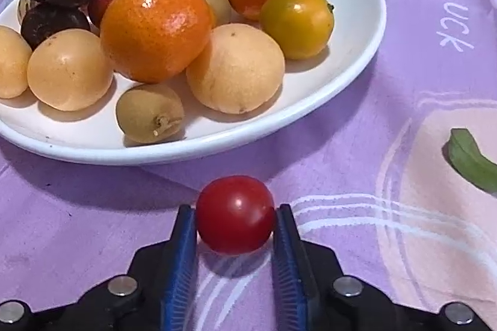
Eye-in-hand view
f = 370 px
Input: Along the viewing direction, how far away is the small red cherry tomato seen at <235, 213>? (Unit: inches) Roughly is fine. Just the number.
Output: 5
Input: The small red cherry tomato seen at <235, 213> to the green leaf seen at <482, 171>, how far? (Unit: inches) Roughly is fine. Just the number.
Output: 5
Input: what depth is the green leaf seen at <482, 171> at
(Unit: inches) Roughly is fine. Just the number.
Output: 6
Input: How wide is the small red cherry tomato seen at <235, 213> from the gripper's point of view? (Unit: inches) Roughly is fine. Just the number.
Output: 1
